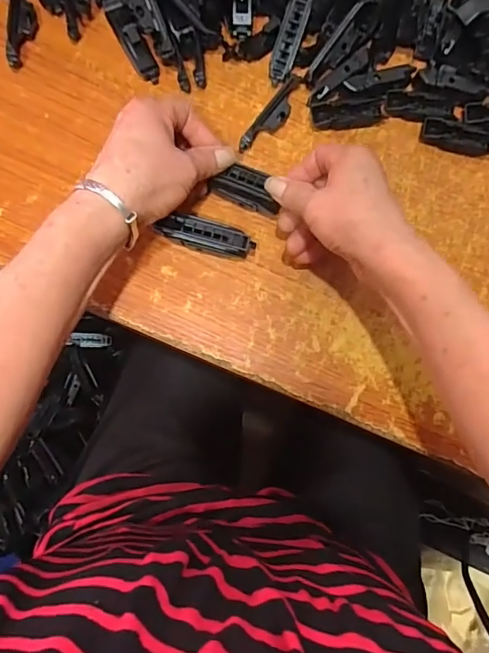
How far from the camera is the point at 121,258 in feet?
1.278

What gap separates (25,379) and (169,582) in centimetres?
14.3

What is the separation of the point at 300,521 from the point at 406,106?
0.376 meters

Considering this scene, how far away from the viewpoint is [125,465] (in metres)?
0.447

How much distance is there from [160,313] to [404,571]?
0.341 metres

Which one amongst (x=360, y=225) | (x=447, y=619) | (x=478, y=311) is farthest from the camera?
(x=447, y=619)

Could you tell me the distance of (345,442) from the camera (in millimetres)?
472

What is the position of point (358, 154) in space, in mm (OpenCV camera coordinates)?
(81, -121, 334)

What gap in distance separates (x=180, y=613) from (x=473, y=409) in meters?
0.197

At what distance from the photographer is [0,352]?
271mm

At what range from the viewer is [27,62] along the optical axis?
0.410 meters

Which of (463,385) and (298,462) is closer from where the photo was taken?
(463,385)

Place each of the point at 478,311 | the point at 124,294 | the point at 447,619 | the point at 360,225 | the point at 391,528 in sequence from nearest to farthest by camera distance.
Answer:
the point at 478,311 → the point at 360,225 → the point at 124,294 → the point at 391,528 → the point at 447,619

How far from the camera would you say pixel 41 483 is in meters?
0.667

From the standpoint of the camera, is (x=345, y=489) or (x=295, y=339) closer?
(x=295, y=339)

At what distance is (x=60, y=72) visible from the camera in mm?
412

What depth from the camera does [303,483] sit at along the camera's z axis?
0.468 m

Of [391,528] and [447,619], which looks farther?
[447,619]

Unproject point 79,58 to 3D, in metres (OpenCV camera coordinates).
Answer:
(-0.141, -0.230, 0.416)

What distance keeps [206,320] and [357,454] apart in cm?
21.3

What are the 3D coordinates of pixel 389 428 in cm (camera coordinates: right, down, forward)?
(12.0, 8.4, 38.2)

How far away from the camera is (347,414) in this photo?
15.13 inches

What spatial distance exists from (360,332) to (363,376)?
38 mm
